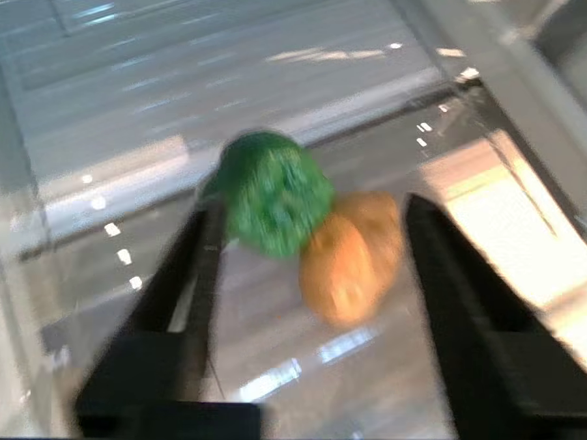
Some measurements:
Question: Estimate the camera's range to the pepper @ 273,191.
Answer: Roughly 11.0 inches.

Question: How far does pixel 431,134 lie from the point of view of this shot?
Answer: I'd estimate 16.8 inches.

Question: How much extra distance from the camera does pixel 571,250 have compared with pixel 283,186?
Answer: I'd say 3.6 inches.

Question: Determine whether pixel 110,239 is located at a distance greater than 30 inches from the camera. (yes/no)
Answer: no

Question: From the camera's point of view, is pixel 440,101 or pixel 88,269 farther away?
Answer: Pixel 440,101, I'd say.

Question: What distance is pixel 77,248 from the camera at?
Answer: Estimated at 13.9 inches.

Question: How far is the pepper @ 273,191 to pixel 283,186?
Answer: I get 0.3 inches.

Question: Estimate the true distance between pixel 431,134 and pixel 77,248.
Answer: ~13.8 inches

